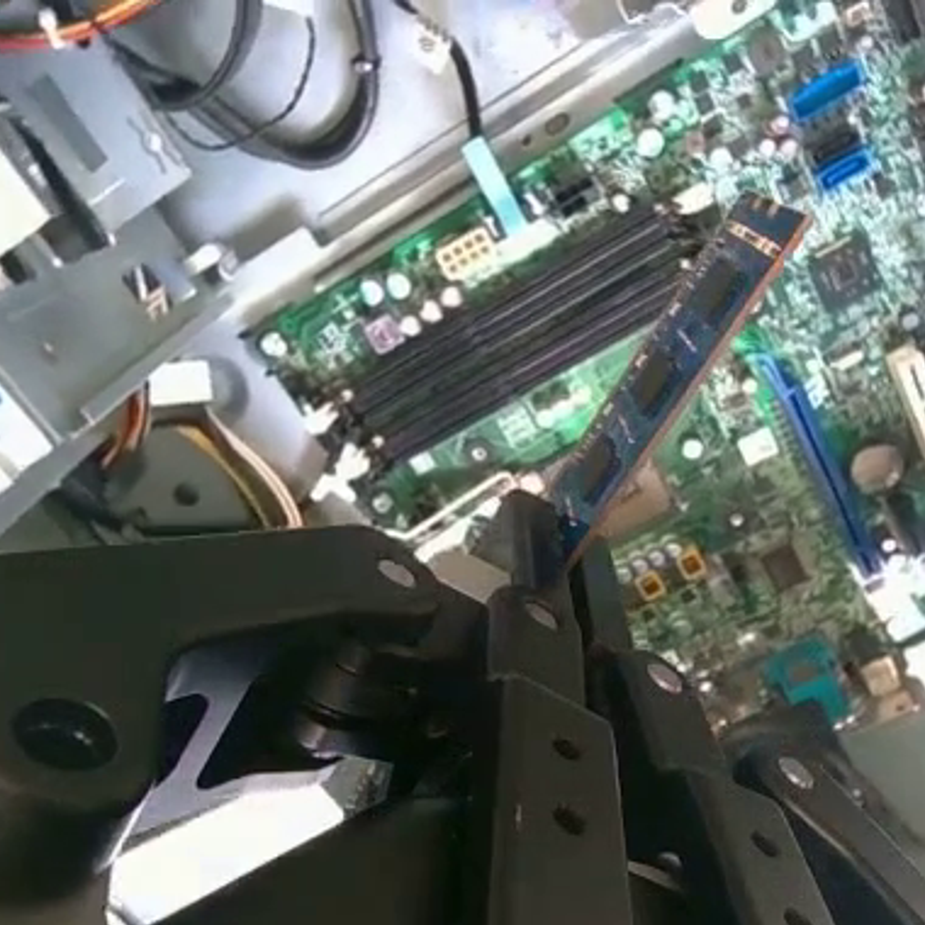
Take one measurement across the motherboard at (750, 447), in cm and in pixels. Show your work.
Physical span ≈ 24.6 cm
Edges: (560, 144), (899, 684)
Apparent span = √((899 - 560)² + (684 - 144)²) = 638 px
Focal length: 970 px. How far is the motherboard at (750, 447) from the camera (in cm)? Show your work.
Distance = focal length × physical span / apparent span = 970 × 24.6 / 638 = 37.4 cm
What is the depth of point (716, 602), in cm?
40.3
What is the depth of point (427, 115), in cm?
33.0
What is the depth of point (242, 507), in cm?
39.2
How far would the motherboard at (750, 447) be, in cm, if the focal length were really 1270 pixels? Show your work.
Distance = focal length × physical span / apparent span = 1270 × 24.6 / 638 = 49.0 cm
